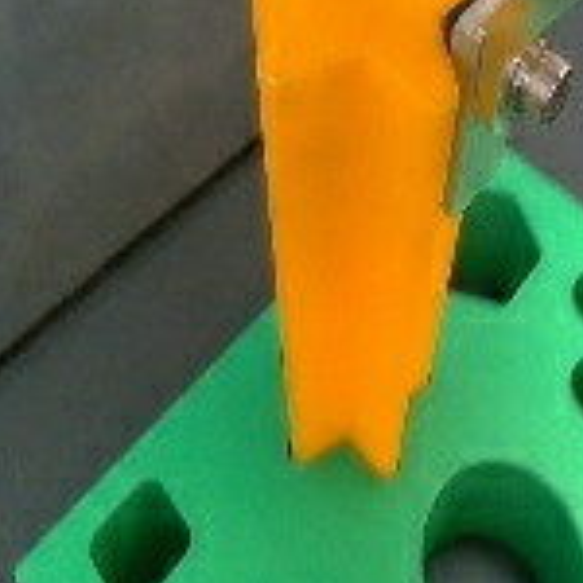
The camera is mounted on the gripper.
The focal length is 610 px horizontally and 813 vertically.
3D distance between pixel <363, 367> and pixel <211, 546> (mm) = 71
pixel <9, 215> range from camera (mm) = 306
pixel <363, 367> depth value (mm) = 178
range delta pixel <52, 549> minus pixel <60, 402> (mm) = -86
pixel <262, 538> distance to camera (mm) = 206
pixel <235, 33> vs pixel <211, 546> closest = pixel <211, 546>
